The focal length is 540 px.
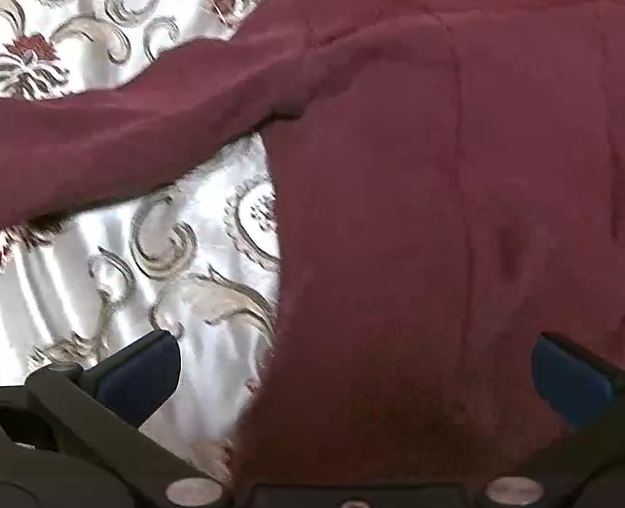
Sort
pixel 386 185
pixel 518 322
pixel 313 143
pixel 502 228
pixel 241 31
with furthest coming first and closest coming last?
pixel 241 31, pixel 313 143, pixel 386 185, pixel 502 228, pixel 518 322

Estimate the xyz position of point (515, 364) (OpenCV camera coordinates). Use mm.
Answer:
(90, 51, 229)

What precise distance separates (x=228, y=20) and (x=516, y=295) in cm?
34.0

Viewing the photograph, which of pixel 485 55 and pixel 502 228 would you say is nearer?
pixel 502 228

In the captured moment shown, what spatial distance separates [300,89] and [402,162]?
0.093m

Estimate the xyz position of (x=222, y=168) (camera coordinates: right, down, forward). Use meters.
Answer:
(-0.058, -0.054, 0.345)

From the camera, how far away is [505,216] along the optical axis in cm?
28.5

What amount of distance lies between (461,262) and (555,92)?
6.62 inches

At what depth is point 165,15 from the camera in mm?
419

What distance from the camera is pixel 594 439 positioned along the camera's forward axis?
0.228 feet

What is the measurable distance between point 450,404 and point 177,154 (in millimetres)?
219

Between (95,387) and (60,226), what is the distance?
0.787 ft

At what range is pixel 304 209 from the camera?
0.311 m

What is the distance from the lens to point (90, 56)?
0.375 m

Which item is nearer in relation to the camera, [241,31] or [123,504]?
[123,504]

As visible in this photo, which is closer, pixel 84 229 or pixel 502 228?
pixel 502 228

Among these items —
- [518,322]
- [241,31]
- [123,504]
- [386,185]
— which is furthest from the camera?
[241,31]

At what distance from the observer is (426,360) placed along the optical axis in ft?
0.771

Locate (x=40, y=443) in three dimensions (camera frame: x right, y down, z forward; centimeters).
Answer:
(-4.9, 3.5, 8.5)

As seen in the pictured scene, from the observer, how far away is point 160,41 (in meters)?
0.414

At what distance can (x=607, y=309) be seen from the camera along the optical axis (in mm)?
243

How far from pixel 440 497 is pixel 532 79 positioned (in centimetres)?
35.1

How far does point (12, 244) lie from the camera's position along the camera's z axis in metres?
0.277
